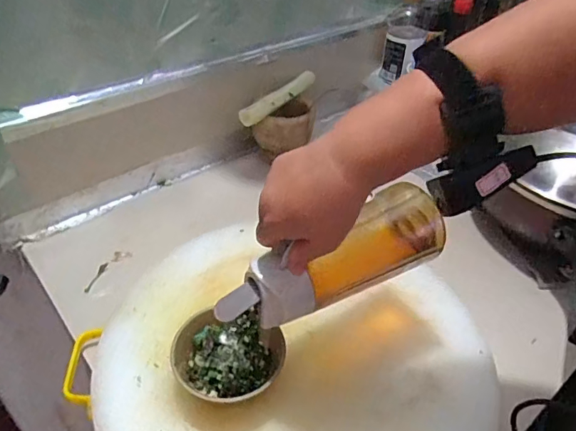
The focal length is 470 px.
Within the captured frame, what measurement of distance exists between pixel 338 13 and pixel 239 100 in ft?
0.854

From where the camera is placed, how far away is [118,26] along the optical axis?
62.6 centimetres

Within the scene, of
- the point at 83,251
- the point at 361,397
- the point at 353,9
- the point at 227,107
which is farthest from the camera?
the point at 353,9

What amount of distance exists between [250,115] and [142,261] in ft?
0.888

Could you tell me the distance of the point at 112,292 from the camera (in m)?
0.586

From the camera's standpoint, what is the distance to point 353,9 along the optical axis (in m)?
0.899

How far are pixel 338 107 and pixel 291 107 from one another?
0.619ft

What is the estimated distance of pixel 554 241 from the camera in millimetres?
576

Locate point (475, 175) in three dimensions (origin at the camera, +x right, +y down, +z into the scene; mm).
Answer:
(128, -27, 323)

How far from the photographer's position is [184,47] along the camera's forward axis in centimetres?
70.2

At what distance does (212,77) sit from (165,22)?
0.116m

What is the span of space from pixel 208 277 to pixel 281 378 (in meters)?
0.163

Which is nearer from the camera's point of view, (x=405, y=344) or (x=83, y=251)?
(x=405, y=344)

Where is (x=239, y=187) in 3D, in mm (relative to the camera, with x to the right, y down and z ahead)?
(-80, -47, 772)

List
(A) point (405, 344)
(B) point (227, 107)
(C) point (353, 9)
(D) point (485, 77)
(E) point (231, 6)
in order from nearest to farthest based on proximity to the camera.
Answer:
(D) point (485, 77) → (A) point (405, 344) → (E) point (231, 6) → (B) point (227, 107) → (C) point (353, 9)

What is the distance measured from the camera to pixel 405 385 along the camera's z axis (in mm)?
480

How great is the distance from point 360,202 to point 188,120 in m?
0.512

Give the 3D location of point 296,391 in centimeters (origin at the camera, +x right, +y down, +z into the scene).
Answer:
(0.9, 17.4, 46.8)

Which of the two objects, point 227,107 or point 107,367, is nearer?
point 107,367

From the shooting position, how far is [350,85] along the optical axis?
3.094 ft

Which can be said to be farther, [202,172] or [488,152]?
[202,172]

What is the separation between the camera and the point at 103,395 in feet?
1.505

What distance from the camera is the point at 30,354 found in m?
0.758
